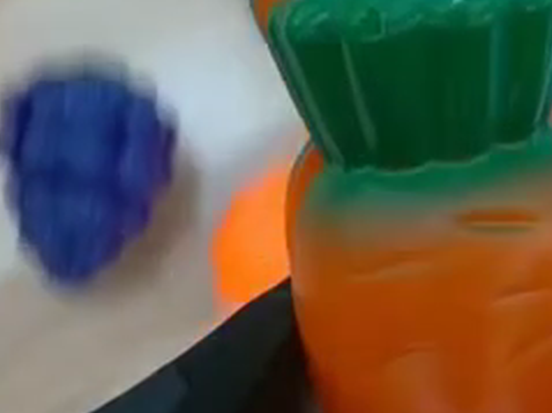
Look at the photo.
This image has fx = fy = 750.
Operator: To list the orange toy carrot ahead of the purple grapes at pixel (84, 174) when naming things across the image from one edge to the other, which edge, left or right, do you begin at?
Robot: right
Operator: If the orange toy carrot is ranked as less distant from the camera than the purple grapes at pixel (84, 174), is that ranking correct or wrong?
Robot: correct
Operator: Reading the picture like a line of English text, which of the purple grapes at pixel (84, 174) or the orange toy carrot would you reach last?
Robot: the orange toy carrot
